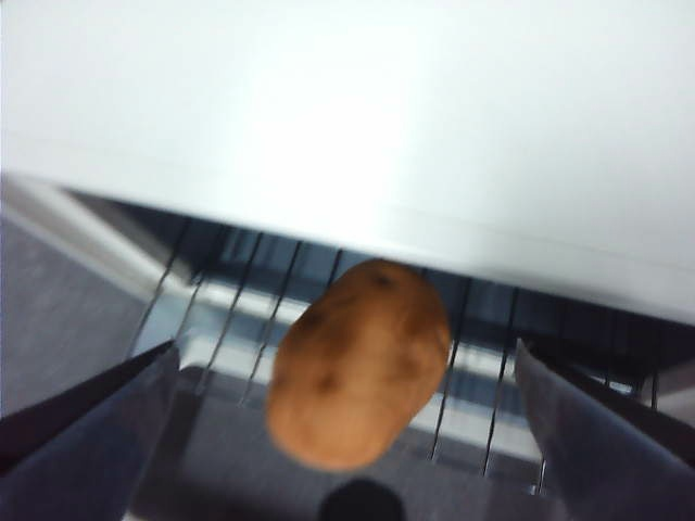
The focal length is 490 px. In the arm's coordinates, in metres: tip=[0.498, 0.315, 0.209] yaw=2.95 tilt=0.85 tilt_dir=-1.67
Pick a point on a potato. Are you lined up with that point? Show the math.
Potato: pixel (361, 361)
Spot straight below the gripper: (366, 389)
Error right in the picture ≈ -0.002 m
Error up in the picture ≈ 0.009 m
Picture right, in the arm's axes = (cos(yaw), sin(yaw)) = (cos(2.95), sin(2.95)) = (-0.982, 0.190)
Picture up, in the arm's axes = (-sin(yaw), cos(yaw)) = (-0.190, -0.982)
Move = error right · picture right + error up · picture up = -0.002 · (-0.982, 0.190) + 0.009 · (-0.190, -0.982) = (0.000, -0.009) m
Goal = tip + move = (0.498, 0.315) + (0.000, -0.009) = (0.498, 0.306) m
Distance to move = √(0.000² + (-0.009)²) = 0.009 m
Lined up (within 0.02 m)? 0.009 < 0.02, so yes
